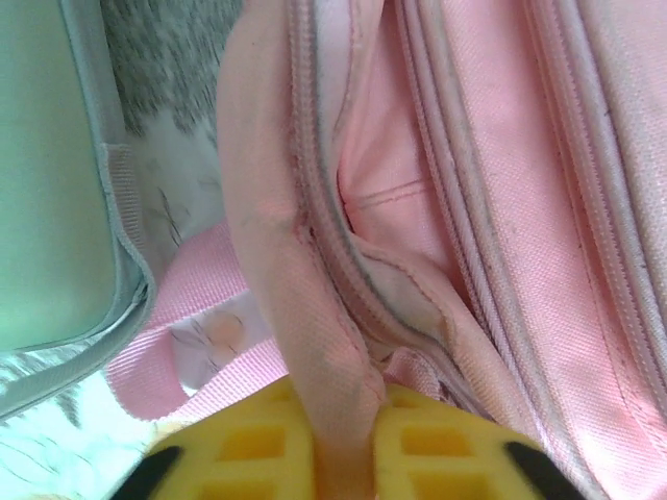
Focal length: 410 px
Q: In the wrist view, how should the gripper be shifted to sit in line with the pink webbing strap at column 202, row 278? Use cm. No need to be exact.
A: You'd go 5 cm left and 0 cm up.
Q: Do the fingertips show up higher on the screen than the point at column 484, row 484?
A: Yes.
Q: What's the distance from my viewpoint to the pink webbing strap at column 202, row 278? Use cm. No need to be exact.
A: Maybe 14 cm.
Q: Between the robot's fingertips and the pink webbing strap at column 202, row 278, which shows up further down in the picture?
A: The robot's fingertips are further down in the picture.
